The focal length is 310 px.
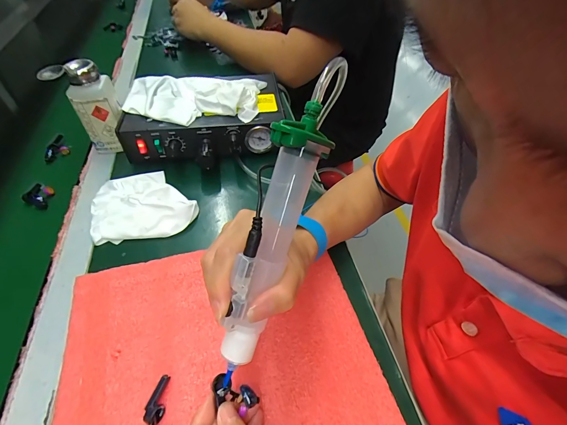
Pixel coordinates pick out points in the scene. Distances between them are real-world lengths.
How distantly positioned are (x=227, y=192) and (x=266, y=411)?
267 millimetres

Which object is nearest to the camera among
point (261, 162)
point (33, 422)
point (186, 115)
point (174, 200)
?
point (33, 422)

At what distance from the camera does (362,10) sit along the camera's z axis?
578 mm

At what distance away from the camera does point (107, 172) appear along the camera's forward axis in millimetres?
445

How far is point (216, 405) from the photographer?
0.227 metres

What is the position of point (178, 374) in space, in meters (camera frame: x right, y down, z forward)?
(-0.090, 0.139, 0.264)

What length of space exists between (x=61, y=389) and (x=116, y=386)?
45 mm

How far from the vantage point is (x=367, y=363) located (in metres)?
0.273

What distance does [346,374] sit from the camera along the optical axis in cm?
26.8

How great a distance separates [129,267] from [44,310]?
3.49 inches

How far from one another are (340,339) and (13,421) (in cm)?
27.8

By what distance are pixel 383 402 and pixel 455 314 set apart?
0.309 ft

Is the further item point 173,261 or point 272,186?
point 173,261

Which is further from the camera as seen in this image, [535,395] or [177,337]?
[177,337]

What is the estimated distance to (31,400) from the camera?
0.259 metres

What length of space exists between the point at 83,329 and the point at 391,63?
2.814 ft

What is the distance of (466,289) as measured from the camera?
0.251 m

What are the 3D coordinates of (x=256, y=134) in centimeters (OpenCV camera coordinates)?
(-4.0, -11.4, 45.1)

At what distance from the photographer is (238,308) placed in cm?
20.0

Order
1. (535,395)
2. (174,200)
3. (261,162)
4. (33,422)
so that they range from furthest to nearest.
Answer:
(261,162) > (174,200) > (33,422) > (535,395)

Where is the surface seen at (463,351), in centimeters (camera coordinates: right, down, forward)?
(14.6, 11.2, 25.0)

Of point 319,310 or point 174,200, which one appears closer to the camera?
point 319,310

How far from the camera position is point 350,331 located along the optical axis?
29.3 centimetres
